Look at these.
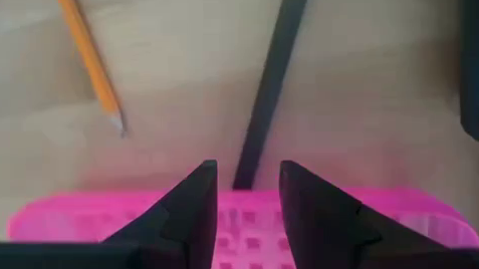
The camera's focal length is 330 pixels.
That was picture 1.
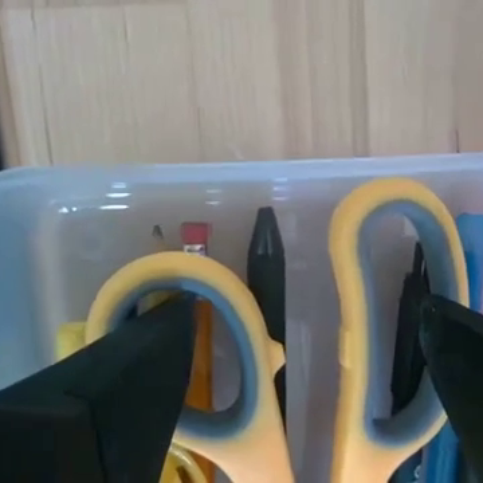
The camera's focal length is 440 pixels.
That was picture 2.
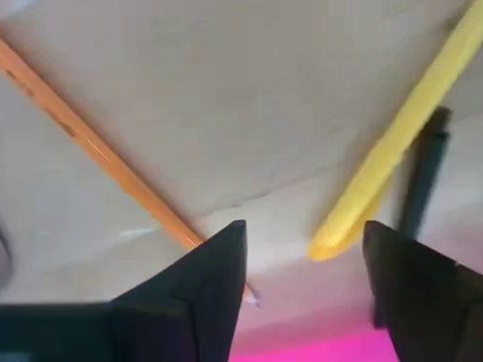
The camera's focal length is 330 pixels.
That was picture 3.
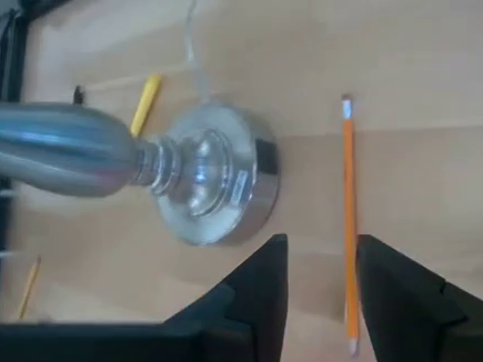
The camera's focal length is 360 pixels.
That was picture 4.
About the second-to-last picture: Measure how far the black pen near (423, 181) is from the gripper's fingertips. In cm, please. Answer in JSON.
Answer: {"result_cm": 6.1}
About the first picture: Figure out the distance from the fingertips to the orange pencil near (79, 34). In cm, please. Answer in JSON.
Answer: {"result_cm": 11.7}
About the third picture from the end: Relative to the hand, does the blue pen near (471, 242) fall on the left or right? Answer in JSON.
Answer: {"result": "right"}
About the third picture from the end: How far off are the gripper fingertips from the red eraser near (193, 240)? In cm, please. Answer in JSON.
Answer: {"result_cm": 3.5}
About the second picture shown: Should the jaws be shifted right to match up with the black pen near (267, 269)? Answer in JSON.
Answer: {"result": false}
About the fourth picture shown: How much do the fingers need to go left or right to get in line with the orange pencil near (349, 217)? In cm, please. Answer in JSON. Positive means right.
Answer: {"right_cm": 3.4}
